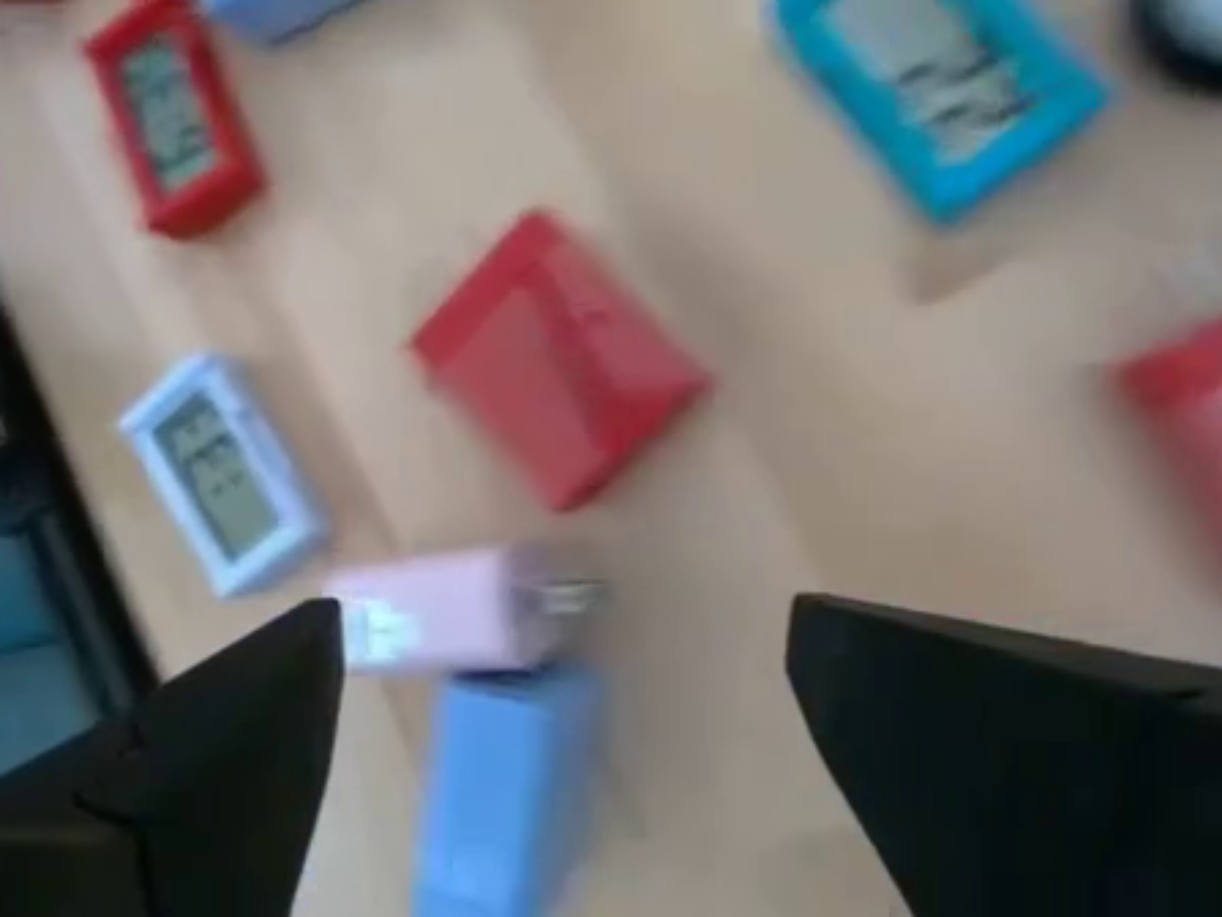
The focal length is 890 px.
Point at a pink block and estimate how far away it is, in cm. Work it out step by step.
Location: (445, 615)
Opposite edges: (462, 551), (471, 673)
Span in the image = sqrt((471 - 462)**2 + (673 - 551)**2) = 122 px
Actual span ~ 2.7 cm
Distance = focal length * actual span / span in the image = 890 * 2.7 / 122 = 19.7 cm
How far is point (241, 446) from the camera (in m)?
0.25
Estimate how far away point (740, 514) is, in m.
0.21
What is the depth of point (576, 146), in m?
0.22
